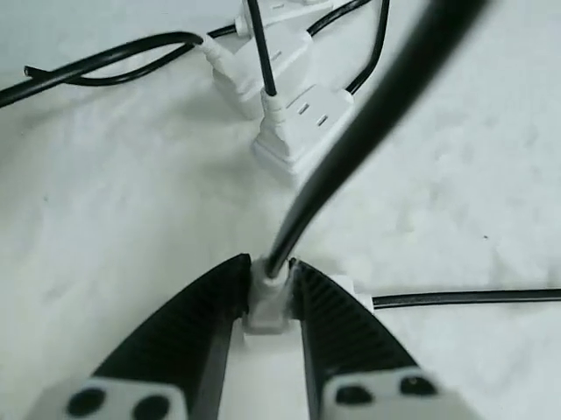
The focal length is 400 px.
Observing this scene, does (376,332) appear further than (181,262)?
No

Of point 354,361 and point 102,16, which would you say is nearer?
point 354,361

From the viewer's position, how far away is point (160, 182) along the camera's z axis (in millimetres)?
215

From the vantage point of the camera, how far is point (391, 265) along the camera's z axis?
0.183 m

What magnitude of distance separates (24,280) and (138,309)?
6.4cm

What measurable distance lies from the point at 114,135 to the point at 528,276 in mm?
222

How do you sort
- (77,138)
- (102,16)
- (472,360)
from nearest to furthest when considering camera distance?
(472,360), (77,138), (102,16)

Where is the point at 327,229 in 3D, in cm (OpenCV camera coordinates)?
(2.5, 1.2, 19.3)

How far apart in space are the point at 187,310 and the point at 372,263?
106 mm

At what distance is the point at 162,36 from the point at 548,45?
199 millimetres

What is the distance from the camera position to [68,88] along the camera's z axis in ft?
0.820

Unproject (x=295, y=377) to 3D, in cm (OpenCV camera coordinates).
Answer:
(0.9, 7.5, 17.2)

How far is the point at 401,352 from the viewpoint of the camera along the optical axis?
0.286 ft

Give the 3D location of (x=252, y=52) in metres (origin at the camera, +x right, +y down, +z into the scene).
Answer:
(-0.013, -0.084, 0.219)

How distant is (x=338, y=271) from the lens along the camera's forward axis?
0.186m

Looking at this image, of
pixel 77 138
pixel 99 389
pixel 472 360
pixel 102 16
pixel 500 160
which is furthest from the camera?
pixel 102 16

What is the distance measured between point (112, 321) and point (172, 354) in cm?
12.0

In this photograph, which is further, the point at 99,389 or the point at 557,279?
the point at 557,279

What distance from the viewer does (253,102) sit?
0.213m

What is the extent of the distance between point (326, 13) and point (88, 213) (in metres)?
0.179

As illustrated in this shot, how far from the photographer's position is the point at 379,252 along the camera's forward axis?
18.6 cm

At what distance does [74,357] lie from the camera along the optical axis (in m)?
0.187

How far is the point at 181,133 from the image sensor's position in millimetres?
225
